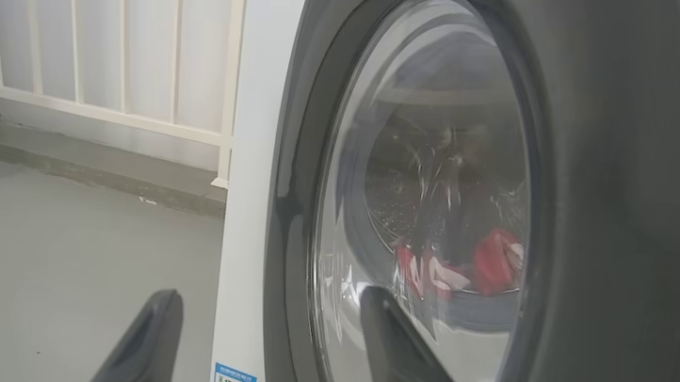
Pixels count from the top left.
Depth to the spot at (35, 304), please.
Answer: Roughly 90.9 centimeters
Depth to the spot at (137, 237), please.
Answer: Roughly 129.4 centimeters
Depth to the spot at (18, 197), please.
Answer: Roughly 139.9 centimeters
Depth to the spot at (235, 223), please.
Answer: Roughly 56.7 centimeters
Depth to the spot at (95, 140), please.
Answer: Roughly 162.8 centimeters
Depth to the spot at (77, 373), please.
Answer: Roughly 74.9 centimeters
